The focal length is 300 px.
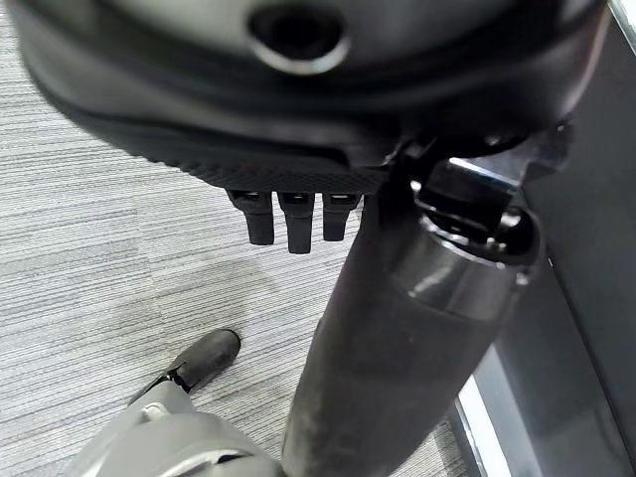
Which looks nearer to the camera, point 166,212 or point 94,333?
point 94,333

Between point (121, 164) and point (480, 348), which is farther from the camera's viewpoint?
point (121, 164)

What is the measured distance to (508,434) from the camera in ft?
1.682

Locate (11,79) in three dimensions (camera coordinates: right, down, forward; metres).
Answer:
(-0.599, -0.319, 0.549)

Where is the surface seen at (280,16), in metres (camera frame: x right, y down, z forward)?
(-0.007, -0.033, 0.043)

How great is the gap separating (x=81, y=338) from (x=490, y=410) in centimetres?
69.4

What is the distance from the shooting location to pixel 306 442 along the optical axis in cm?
12.2

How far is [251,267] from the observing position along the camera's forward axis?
60.2cm

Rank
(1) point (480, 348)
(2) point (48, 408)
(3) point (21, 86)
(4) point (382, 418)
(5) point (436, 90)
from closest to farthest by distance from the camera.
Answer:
(5) point (436, 90)
(1) point (480, 348)
(4) point (382, 418)
(2) point (48, 408)
(3) point (21, 86)

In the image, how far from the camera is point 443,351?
0.261ft

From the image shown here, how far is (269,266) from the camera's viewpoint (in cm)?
61.4

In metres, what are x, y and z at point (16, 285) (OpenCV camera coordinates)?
(-0.510, 0.059, 0.483)

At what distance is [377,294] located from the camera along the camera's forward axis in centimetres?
8.2

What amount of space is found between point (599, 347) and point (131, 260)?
93.0 cm

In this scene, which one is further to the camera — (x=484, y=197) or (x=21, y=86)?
(x=21, y=86)

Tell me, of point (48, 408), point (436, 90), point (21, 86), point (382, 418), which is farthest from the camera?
point (21, 86)

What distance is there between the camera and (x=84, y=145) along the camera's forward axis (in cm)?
56.2

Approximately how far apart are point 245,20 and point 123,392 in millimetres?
622

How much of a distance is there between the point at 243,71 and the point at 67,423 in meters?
0.654

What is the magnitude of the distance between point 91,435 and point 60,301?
0.221m

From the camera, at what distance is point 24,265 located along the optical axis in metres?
0.492

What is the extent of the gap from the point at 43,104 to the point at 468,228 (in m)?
0.794

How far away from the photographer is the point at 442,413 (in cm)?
9.5
